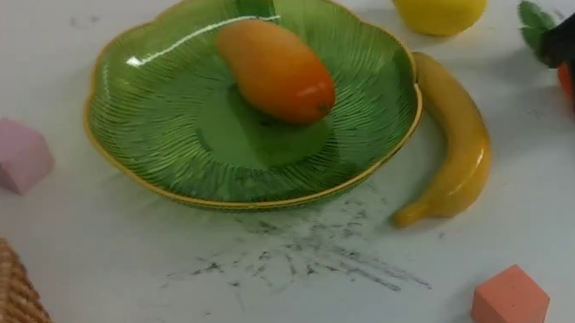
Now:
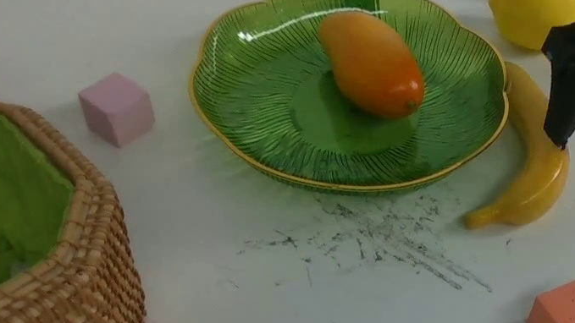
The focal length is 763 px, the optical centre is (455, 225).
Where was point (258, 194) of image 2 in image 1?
[175, 223]
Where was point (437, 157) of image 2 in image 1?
[357, 159]
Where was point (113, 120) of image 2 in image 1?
[8, 168]
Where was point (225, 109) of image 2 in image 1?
[128, 139]
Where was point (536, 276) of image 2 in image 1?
[473, 266]
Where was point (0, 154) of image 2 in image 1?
out of view
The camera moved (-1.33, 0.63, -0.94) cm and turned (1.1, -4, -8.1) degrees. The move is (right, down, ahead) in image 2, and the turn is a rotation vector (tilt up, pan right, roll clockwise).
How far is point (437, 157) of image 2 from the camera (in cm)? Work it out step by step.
Same point in image 1: (357, 159)
Lens distortion: small
With the camera's turn undone = (357, 159) rotated by (-1.1, 4, 8.1) degrees = (420, 165)
Disparity in x = 420 − 437 = -17 px
Pixels from centre = 420 − 455 = -35 px
Depth = (focal length × move right − pixels from centre × move ahead) / disparity = (763 × (-1.33) − (-35) × (-0.94)) / (-17) = (-1014.79 − 32.9) / (-17) = -1047.69 / (-17) = 61.6 cm
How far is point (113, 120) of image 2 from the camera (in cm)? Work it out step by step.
Same point in image 1: (8, 168)
Lens distortion: small
With the camera's turn undone = (8, 168) rotated by (-1.1, 4, 8.1) degrees = (88, 128)
Disparity in x = 88 − 113 = -25 px
Pixels from centre = 88 − 455 = -367 px
Depth = (focal length × move right − pixels from centre × move ahead) / disparity = (763 × (-1.33) − (-367) × (-0.94)) / (-25) = (-1014.79 − 344.98) / (-25) = -1359.77 / (-25) = 54.4 cm
